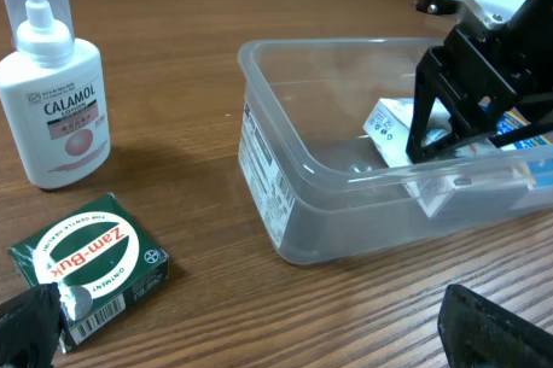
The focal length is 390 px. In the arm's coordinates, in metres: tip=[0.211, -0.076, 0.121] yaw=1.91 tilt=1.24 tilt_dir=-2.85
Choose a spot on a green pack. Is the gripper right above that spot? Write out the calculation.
Green pack: pixel (92, 253)
Going straight down, the gripper lands: below the image
Offset right in the image ~ -0.073 m
Offset up in the image ~ 0.072 m
Image right, in the arm's axes = (cos(yaw), sin(yaw)) = (cos(1.91), sin(1.91)) = (-0.333, 0.943)
Image up, in the arm's axes = (-sin(yaw), cos(yaw)) = (-0.943, -0.333)
Move = offset right * image right + offset up * image up = -0.073 * (-0.333, 0.943) + 0.072 * (-0.943, -0.333) = (-0.044, -0.093) m
Target = tip + move = (0.211, -0.076) + (-0.044, -0.093) = (0.167, -0.169) m
Distance to move = sqrt((-0.044)**2 + (-0.093)**2) = 0.103 m
Lined up (within 0.02 m)? 0.103 >= 0.02, so no
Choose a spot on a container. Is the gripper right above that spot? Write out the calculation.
Container: pixel (339, 204)
Going straight down, the gripper lands: below the image
Offset right in the image ~ 0.056 m
Offset up in the image ~ 0.089 m
Image right, in the arm's axes = (cos(yaw), sin(yaw)) = (cos(1.91), sin(1.91)) = (-0.333, 0.943)
Image up, in the arm's axes = (-sin(yaw), cos(yaw)) = (-0.943, -0.333)
Move = offset right * image right + offset up * image up = 0.056 * (-0.333, 0.943) + 0.089 * (-0.943, -0.333) = (-0.103, 0.023) m
Target = tip + move = (0.211, -0.076) + (-0.103, 0.023) = (0.108, -0.053) m
Distance to move = sqrt((-0.103)**2 + 0.023**2) = 0.106 m
Lined up (within 0.02 m)? 0.106 >= 0.02, so no
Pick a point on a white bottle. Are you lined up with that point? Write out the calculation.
White bottle: pixel (50, 83)
Going straight down, the gripper lands: below the image
Offset right in the image ~ -0.109 m
Offset up in the image ~ 0.140 m
Image right, in the arm's axes = (cos(yaw), sin(yaw)) = (cos(1.91), sin(1.91)) = (-0.333, 0.943)
Image up, in the arm's axes = (-sin(yaw), cos(yaw)) = (-0.943, -0.333)
Move = offset right * image right + offset up * image up = -0.109 * (-0.333, 0.943) + 0.140 * (-0.943, -0.333) = (-0.096, -0.149) m
Target = tip + move = (0.211, -0.076) + (-0.096, -0.149) = (0.115, -0.225) m
Distance to move = sqrt((-0.096)**2 + (-0.149)**2) = 0.177 m
Lined up (within 0.02 m)? 0.177 >= 0.02, so no
